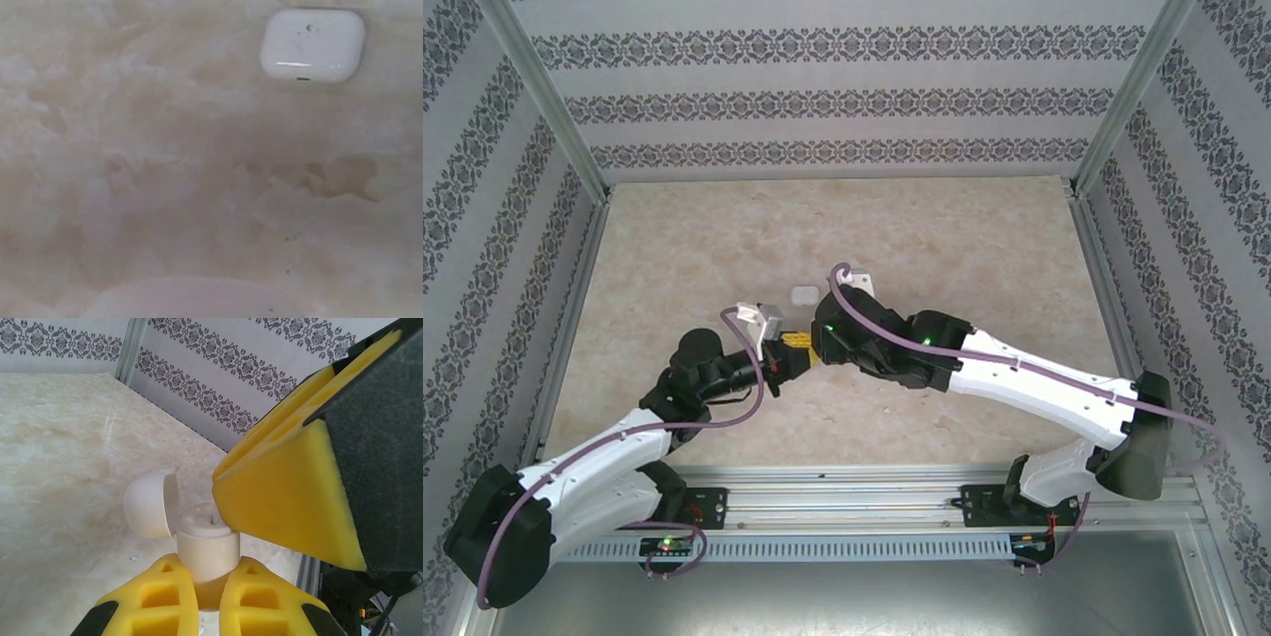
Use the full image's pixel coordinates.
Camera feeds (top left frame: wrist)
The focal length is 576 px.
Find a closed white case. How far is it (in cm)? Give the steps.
Location: (312, 45)
Opposite edges: (263, 42), (362, 46)
Apparent span = sqrt((362 - 263)^2 + (46 - 42)^2) = 99 px
True span ≈ 5.8 cm
Distance from the camera = focal length * true span / apparent span = 576 * 5.8 / 99 = 33.7 cm
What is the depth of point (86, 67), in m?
0.419
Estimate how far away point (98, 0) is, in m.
0.432
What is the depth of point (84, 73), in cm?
41.9
